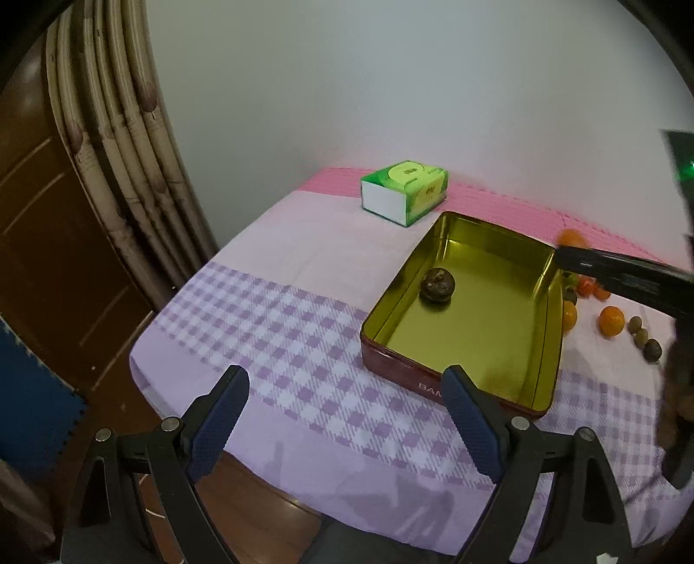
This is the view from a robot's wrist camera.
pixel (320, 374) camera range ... 24.4 centimeters
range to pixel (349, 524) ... 14.9 centimeters
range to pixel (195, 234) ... 99.9 centimeters
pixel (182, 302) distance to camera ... 33.5 centimeters
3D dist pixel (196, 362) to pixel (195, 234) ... 93.7 centimeters
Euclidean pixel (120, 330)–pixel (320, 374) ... 121.7 centimeters
